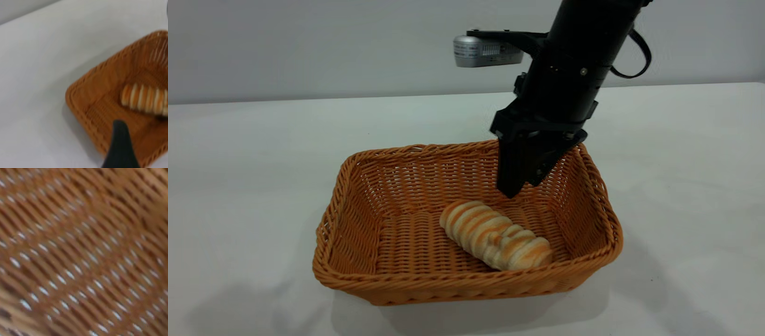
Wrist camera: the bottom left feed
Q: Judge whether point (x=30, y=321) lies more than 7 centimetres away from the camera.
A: yes
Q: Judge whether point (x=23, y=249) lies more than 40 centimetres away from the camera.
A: no
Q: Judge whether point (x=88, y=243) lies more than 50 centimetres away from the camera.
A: no
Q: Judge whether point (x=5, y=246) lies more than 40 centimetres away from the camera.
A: no
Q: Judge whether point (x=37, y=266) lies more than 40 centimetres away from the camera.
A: no
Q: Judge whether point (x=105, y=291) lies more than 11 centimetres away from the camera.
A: yes
